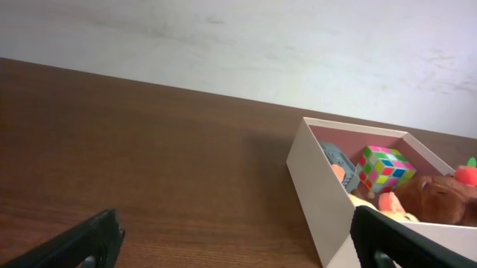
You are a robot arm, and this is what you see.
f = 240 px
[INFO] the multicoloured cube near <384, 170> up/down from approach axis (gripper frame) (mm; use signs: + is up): -141
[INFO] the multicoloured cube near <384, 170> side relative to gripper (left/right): right
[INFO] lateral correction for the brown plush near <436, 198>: right
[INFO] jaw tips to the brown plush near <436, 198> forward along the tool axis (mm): 140
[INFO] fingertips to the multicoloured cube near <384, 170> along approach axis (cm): 24.1
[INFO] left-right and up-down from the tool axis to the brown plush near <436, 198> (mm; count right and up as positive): 222, -110
